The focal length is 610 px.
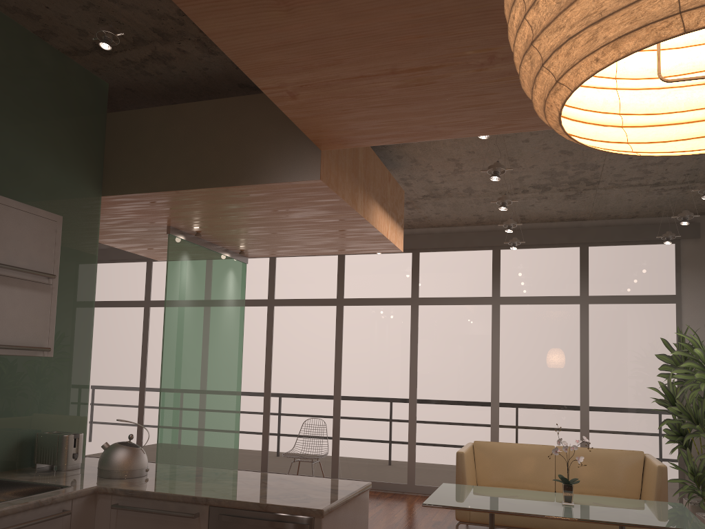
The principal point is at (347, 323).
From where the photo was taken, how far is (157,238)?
5331 mm

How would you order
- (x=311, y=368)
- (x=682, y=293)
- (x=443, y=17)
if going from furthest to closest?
(x=311, y=368)
(x=682, y=293)
(x=443, y=17)

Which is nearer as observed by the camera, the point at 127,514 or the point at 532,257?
the point at 127,514

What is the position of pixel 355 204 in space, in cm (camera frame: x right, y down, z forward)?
(5, -82, 422)

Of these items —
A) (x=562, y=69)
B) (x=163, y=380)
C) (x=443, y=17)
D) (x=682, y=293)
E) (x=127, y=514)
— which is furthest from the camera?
(x=682, y=293)

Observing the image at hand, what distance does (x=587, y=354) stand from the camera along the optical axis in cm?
713

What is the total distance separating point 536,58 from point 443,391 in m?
7.20

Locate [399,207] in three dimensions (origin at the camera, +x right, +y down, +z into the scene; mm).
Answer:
(465, -1042, 5464)

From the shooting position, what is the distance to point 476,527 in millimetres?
6038

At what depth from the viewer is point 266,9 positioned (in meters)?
2.20

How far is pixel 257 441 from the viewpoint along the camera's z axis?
27.4 feet

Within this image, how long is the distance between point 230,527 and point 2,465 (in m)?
1.47

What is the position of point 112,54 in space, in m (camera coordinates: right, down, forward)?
(-1.44, -1.65, 3.73)

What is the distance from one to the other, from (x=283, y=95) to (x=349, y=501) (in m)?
1.97

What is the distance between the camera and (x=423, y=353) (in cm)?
774

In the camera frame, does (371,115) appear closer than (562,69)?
No

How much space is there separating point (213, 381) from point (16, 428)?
218cm

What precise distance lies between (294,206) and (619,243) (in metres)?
4.62

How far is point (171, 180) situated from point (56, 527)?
85.6 inches

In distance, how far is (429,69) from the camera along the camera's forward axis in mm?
2596

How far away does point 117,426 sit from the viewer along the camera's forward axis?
9.10 meters

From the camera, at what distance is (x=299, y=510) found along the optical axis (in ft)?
8.74

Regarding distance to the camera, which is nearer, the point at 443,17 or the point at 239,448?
the point at 443,17
